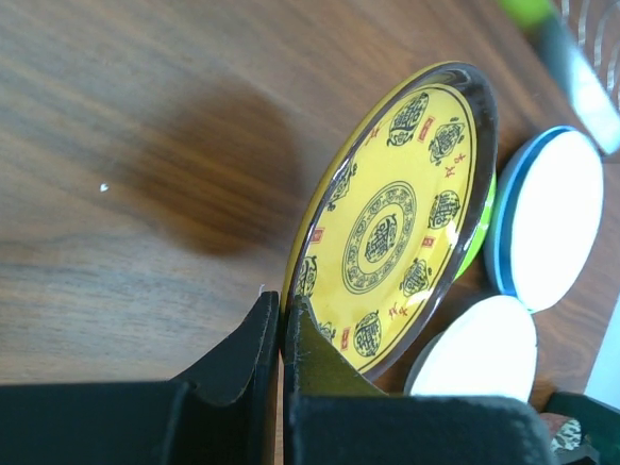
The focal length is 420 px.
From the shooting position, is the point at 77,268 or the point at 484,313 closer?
the point at 77,268

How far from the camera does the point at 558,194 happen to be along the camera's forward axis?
0.430m

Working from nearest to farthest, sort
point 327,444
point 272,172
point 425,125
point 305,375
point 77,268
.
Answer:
point 327,444 < point 305,375 < point 425,125 < point 77,268 < point 272,172

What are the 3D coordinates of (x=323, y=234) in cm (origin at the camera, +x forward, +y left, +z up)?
(16.1, -0.5, -0.1)

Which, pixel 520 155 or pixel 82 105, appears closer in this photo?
pixel 82 105

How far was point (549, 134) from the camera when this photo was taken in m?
0.395

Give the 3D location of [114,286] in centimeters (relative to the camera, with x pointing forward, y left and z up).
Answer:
(22.2, 10.5, -2.9)

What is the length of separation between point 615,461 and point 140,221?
2.077 feet

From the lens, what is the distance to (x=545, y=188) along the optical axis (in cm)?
41.1

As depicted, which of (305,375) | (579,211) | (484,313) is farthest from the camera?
(579,211)

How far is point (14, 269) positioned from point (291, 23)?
20.3cm

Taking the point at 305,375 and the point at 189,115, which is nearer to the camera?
the point at 305,375

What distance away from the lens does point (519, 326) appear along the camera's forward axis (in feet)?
1.362

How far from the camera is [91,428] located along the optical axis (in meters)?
0.031

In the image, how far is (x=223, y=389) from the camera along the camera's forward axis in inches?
2.74

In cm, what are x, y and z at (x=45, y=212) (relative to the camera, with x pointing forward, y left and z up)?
(19.7, 12.7, 1.0)

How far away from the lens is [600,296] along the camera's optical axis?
2.117 feet

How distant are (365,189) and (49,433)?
151mm

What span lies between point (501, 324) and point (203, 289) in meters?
0.301

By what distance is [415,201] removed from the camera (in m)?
0.203

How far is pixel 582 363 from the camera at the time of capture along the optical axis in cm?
65.7

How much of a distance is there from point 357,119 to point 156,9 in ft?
0.478

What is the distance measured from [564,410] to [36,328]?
65.7 cm
